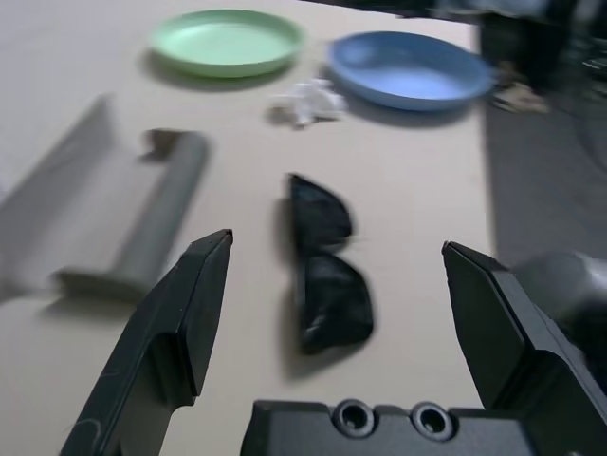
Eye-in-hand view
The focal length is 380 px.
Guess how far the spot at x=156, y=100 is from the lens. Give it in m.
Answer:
Looks like 0.395 m.
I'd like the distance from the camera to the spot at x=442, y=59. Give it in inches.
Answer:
Estimated at 18.8 in.
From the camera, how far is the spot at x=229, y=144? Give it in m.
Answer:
Somewhere near 0.355 m.
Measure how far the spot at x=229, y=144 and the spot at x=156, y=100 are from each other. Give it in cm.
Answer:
They're about 11.1 cm apart.
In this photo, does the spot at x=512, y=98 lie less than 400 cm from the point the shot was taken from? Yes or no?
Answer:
Yes.
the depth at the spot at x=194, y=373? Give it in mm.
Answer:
Roughly 87 mm from the viewpoint.
